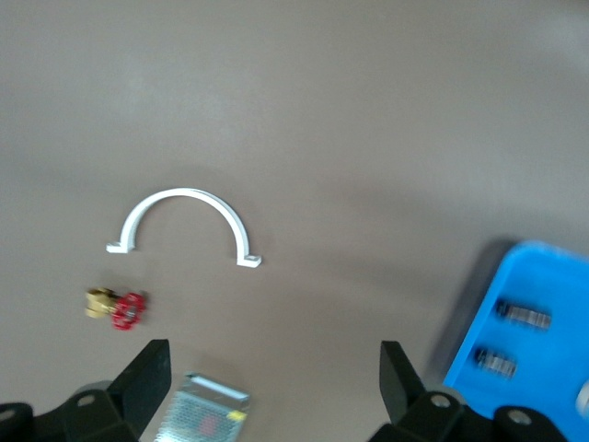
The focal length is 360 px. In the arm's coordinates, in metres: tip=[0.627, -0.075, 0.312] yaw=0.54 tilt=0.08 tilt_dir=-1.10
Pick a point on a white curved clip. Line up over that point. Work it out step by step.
White curved clip: at (246, 260)
Where the gripper would land: (291, 231)
Error right in the picture ≈ -0.059 m
Error up in the picture ≈ -0.034 m
Picture right, in the arm's axes = (cos(yaw), sin(yaw)) = (cos(0.54), sin(0.54)) = (0.858, 0.514)
Picture up, in the arm's axes = (-sin(yaw), cos(yaw)) = (-0.514, 0.858)
Move = error right × picture right + error up × picture up = -0.059 × (0.858, 0.514) + (-0.034) × (-0.514, 0.858) = (-0.033, -0.059) m
Target = tip + move = (0.627, -0.075) + (-0.033, -0.059) = (0.594, -0.134) m
Length of the move = √((-0.033)² + (-0.059)²) = 0.068 m
Lined up already (within 0.02 m)? 0.068 ≥ 0.02, so no
